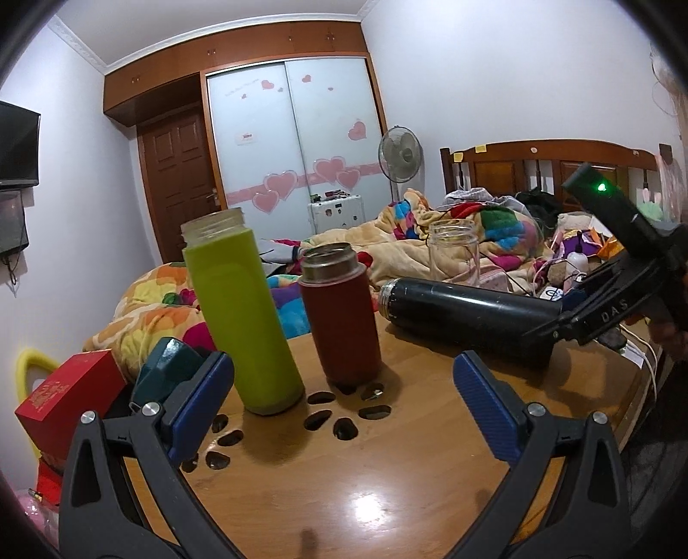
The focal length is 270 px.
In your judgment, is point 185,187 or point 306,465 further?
point 185,187

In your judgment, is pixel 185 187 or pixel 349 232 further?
pixel 185 187

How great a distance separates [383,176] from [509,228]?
70.84 inches

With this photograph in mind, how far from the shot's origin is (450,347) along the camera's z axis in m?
0.264

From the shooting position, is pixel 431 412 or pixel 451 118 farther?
pixel 451 118

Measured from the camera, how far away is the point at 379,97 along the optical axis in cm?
206.2

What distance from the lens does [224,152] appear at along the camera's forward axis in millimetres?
1854

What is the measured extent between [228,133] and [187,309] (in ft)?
6.253

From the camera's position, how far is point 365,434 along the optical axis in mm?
181

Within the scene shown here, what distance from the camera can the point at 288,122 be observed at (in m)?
1.939

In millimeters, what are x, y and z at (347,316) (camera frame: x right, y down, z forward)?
(3, 32, 216)

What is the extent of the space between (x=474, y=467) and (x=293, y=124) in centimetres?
238.3

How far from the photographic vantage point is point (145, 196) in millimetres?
2135

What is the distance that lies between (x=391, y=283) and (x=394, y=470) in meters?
0.208

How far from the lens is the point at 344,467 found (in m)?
0.154

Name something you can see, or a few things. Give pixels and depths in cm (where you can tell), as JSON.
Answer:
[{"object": "red box", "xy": [69, 400]}, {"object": "red cup", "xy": [340, 318], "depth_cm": 21.5}, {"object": "green cup", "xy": [241, 318], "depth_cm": 19.0}]

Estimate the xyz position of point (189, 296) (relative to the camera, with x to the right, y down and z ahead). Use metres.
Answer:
(-0.584, 0.067, 0.882)

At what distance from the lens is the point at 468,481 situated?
118mm
